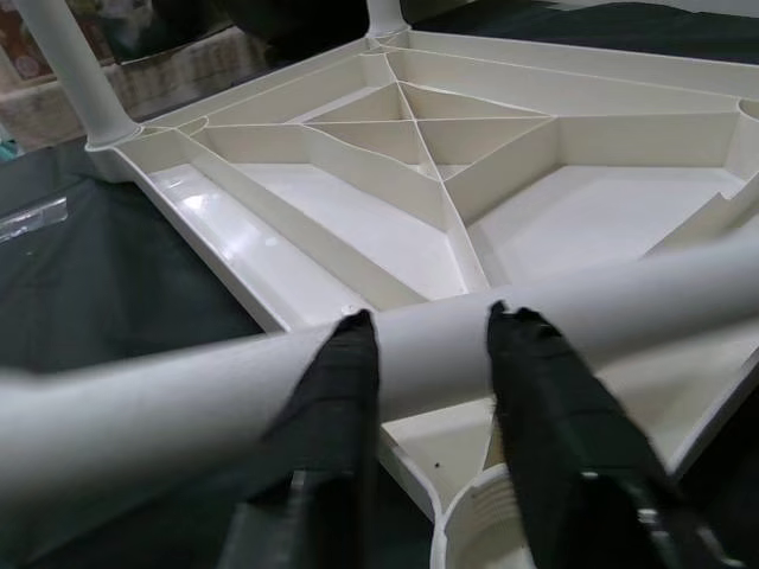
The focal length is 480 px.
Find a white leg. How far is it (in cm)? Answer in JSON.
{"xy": [49, 18], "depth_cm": 35.4}
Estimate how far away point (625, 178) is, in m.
0.264
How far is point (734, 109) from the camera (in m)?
0.265
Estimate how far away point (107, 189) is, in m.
0.400
